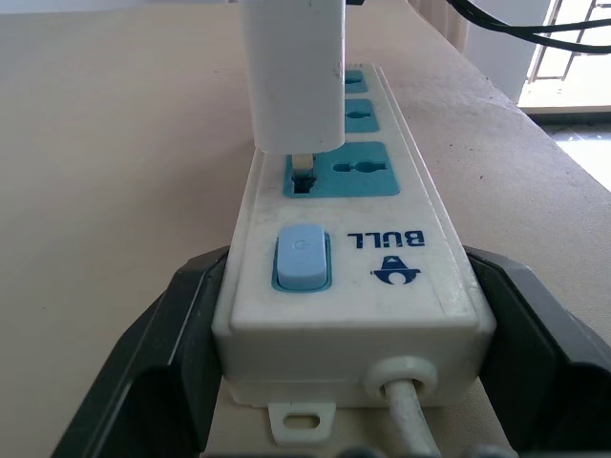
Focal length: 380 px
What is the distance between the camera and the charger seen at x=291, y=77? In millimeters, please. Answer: About 84 mm.
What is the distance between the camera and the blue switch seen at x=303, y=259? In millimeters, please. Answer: About 84 mm.
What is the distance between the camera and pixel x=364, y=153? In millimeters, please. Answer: About 129 mm.
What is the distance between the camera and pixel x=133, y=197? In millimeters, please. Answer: About 174 mm.
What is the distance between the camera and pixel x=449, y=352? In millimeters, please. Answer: About 77 mm.
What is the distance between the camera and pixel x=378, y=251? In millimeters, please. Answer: About 90 mm.
